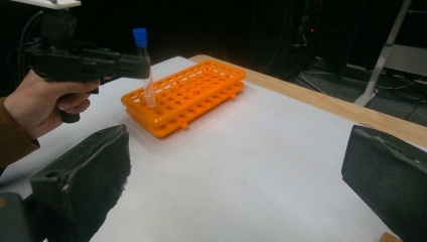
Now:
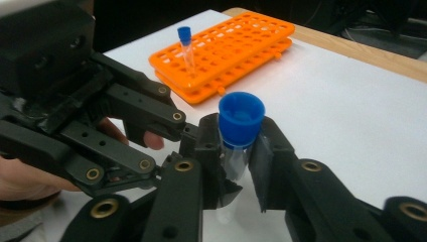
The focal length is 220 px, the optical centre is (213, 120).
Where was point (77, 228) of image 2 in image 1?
on the gripper
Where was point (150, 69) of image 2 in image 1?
[122, 107]
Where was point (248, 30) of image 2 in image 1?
[208, 75]
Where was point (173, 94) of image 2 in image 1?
[143, 129]
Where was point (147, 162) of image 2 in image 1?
moved
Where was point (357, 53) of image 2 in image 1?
[297, 94]
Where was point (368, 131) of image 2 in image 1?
[301, 155]
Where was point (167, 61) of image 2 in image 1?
[138, 100]
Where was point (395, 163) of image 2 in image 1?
[319, 179]
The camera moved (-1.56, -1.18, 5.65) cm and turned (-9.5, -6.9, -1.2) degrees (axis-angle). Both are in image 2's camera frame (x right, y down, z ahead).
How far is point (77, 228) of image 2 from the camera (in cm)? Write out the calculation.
In image 1: it moves with the camera, so can't triangulate
Depth by eye ≈ 4.9 cm
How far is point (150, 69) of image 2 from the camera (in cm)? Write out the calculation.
In image 1: (122, 107)
Lens distortion: small
With the camera's turn undone = (122, 107) rotated by (9.5, 6.9, 1.2) degrees = (151, 69)
Parallax in x = 151 - 150 = 1 px, too small to triangulate
Depth by eye ≈ 43.2 cm
